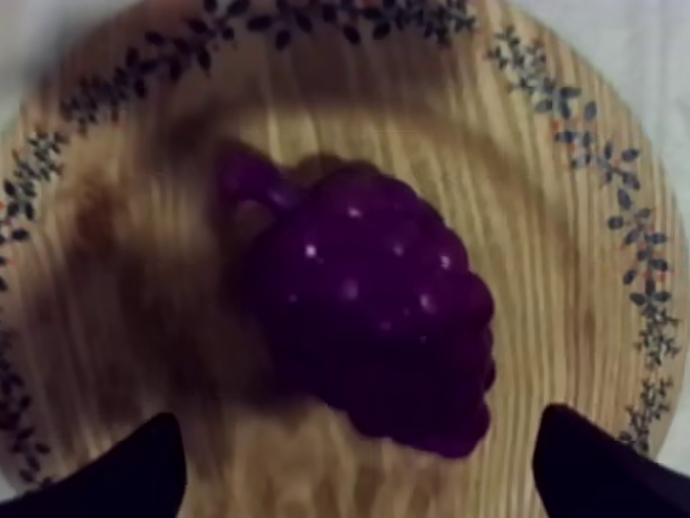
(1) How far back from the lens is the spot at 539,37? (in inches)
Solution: Around 7.9 inches.
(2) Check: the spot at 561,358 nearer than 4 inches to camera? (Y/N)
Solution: N
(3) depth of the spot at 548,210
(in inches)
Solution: Around 8.6 inches.
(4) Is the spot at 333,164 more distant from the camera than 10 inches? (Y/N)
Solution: N
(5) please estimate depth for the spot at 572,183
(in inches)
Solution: I'd estimate 8.5 inches.
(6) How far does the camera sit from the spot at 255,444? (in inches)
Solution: Its depth is about 9.5 inches.
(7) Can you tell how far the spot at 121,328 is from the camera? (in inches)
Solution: Estimated at 8.9 inches.
